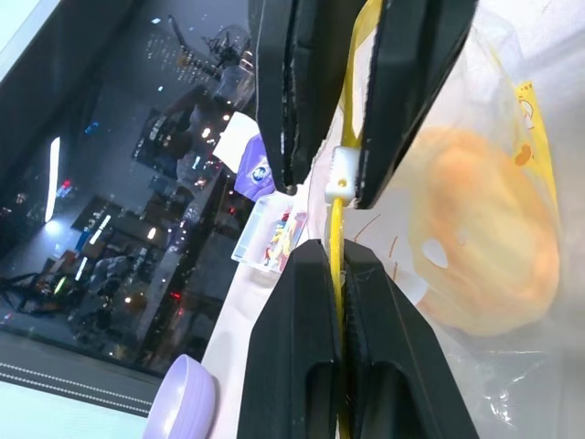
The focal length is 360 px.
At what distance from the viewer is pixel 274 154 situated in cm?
7.9

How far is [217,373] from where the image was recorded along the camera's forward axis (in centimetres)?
46.2

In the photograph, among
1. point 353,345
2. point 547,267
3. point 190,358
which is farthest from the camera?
point 190,358

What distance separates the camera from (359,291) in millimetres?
69

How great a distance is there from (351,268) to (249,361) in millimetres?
28

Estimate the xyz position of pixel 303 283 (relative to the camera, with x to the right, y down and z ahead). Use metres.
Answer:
(0.002, 0.012, 0.072)

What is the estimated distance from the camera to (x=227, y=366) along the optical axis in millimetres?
446

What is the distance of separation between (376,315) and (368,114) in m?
0.038

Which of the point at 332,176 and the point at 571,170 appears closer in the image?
the point at 332,176

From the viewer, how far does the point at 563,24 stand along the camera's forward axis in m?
0.231

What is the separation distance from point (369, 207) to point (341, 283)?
17mm

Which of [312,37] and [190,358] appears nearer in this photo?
[312,37]

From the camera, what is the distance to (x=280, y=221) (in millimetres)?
497

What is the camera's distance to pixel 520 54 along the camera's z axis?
0.250 m

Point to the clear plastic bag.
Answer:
(475, 383)

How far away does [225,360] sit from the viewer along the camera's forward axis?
1.511ft

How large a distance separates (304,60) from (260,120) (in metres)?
0.015

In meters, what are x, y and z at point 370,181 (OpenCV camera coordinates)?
(0.016, -0.008, 0.074)
